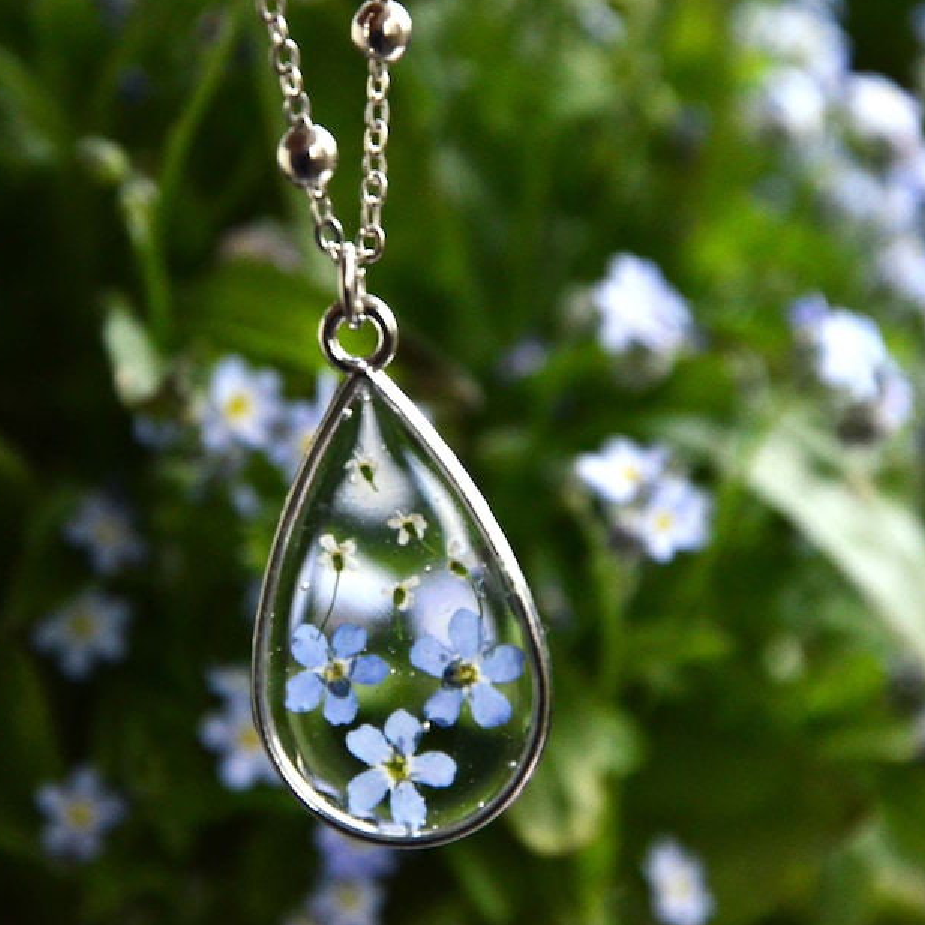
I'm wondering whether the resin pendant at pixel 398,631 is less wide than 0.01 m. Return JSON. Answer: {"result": false}
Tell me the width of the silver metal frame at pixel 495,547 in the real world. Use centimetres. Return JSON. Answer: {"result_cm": 2.0}
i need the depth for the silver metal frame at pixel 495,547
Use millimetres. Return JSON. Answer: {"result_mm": 150}
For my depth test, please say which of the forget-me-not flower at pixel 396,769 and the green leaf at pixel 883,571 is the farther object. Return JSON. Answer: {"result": "green leaf"}
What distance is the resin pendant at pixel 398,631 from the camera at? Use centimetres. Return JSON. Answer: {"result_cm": 15.0}
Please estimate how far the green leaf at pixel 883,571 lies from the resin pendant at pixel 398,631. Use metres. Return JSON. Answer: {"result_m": 0.063}
